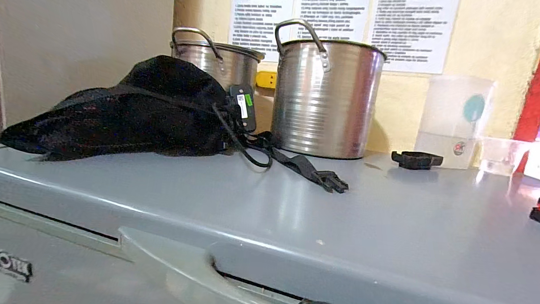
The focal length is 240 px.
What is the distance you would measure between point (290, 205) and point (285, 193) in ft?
0.100

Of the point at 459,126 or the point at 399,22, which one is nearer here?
the point at 459,126

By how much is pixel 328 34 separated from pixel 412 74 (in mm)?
274

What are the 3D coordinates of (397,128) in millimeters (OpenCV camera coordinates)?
(389, -72, 724)

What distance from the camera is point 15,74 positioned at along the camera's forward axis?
1.426 ft

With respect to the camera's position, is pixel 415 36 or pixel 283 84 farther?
pixel 415 36

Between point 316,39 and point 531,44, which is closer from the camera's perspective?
point 316,39

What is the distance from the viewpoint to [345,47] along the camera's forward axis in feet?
1.516

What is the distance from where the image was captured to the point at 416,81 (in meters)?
0.689

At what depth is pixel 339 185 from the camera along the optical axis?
1.029 ft

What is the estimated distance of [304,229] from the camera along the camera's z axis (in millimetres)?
578

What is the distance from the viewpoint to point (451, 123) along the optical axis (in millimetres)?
495

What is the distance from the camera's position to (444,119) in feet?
1.648

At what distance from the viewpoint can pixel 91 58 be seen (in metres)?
0.576

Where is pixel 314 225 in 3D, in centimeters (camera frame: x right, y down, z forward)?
(10.6, 17.5, 56.6)

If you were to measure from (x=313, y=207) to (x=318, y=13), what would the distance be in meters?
0.586

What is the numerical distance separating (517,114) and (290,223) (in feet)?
2.171

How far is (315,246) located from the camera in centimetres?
56.7

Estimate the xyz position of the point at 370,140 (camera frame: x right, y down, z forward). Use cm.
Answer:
(31.5, -3.7, 74.7)

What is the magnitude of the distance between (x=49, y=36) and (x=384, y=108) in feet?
2.750

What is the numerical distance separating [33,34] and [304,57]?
52.5cm

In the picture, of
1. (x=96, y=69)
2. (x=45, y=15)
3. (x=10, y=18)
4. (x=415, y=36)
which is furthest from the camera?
(x=415, y=36)

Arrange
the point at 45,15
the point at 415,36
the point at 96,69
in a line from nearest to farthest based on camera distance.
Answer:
the point at 45,15, the point at 96,69, the point at 415,36
